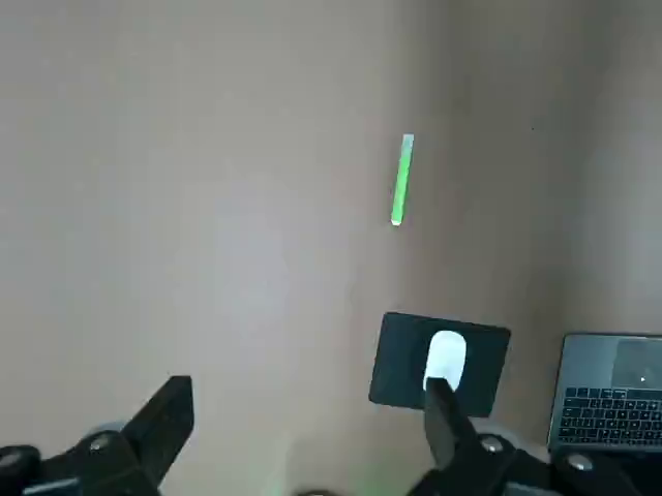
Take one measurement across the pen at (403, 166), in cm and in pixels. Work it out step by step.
Physical span ~ 13.5 cm
Edges: (395, 225), (408, 133)
Span in the image = sqrt((408 - 395)**2 + (225 - 133)**2) = 93 px
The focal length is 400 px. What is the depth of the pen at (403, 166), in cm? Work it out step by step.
Distance from the camera = focal length * physical span / span in the image = 400 * 13.5 / 93 = 58.1 cm
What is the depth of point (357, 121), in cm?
58.4
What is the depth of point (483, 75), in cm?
56.7
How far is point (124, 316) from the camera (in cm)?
65.0
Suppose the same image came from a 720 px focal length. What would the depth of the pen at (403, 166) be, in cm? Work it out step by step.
Distance from the camera = focal length * physical span / span in the image = 720 * 13.5 / 93 = 104.5 cm
